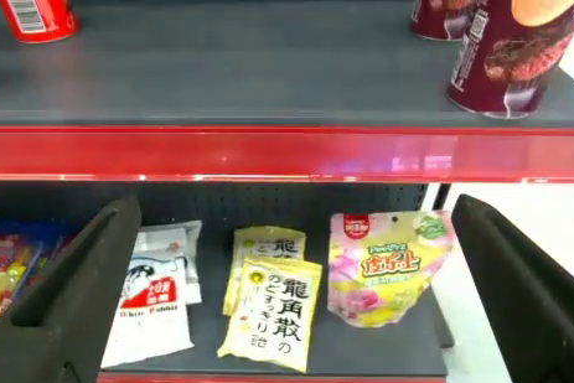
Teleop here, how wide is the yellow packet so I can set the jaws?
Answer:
12.1 cm
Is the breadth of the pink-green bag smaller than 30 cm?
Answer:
yes
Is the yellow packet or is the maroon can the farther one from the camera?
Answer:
the yellow packet
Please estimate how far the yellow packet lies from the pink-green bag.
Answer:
18.6 cm
